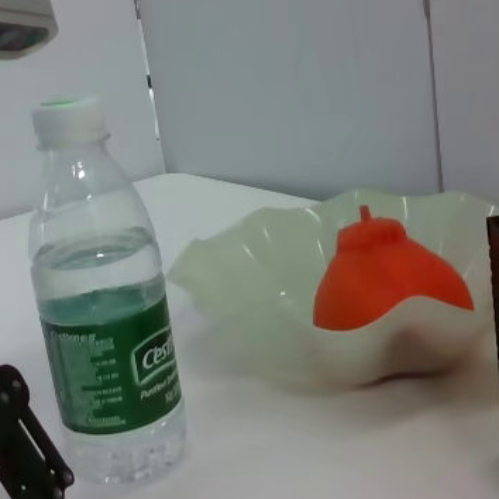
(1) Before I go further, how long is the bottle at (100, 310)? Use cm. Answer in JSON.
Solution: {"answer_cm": 17.6}
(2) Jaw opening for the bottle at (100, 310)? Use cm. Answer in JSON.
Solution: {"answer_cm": 5.8}
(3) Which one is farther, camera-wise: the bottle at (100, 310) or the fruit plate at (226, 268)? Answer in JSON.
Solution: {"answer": "fruit plate"}
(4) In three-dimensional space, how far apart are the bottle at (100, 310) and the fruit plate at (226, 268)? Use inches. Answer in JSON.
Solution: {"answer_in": 7.5}
